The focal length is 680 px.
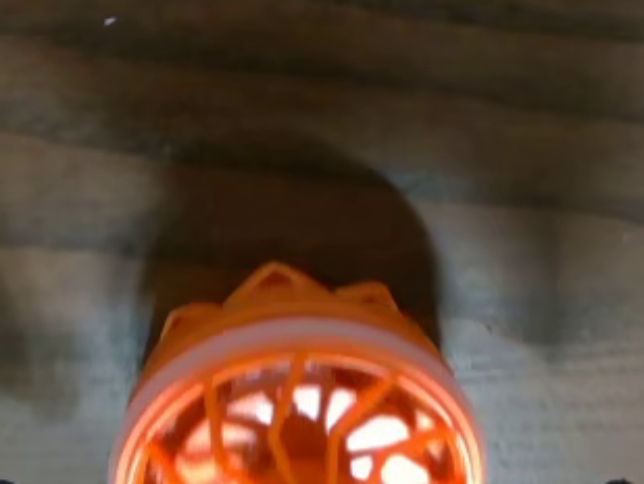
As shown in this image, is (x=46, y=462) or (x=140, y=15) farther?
(x=46, y=462)

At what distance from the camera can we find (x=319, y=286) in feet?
0.319

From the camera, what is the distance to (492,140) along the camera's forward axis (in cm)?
9.6

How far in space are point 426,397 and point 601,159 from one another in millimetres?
43

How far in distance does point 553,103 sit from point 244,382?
5.6cm

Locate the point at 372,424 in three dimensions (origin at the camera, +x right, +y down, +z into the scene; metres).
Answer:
(0.006, 0.024, 0.088)

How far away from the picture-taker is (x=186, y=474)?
0.085m

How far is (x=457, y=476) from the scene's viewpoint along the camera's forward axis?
92 millimetres

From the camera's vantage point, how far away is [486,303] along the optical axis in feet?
0.347

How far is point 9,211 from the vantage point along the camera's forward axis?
92 millimetres

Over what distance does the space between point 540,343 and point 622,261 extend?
0.058ft

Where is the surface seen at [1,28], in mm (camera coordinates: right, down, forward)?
(-40, -27, 83)

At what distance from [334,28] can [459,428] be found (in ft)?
0.179

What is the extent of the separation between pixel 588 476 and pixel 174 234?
8.6 cm

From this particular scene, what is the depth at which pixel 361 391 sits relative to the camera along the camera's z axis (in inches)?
3.44

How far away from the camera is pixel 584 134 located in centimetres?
9.7

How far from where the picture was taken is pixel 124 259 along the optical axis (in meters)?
0.097

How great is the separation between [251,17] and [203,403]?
0.049 metres

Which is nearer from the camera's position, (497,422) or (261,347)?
(261,347)

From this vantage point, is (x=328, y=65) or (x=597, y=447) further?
(x=597, y=447)

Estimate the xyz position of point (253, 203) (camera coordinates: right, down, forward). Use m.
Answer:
(-0.010, -0.005, 0.096)
